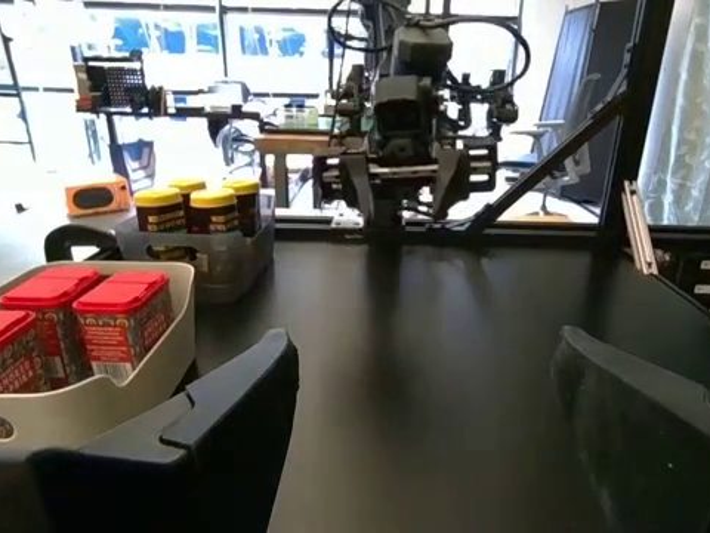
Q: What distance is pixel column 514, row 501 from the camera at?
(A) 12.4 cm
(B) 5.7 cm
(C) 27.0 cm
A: C
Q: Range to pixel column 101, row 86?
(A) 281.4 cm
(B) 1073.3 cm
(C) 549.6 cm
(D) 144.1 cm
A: A
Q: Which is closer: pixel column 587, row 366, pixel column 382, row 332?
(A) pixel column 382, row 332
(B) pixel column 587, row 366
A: B
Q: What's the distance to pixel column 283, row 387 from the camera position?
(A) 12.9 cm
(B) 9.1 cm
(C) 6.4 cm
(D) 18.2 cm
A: B
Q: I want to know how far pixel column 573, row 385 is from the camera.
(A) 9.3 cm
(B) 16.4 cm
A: A
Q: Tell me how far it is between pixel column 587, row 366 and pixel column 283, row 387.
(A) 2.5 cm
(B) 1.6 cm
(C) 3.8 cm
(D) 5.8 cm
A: D
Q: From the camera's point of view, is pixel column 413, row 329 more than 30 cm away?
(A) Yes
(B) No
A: A
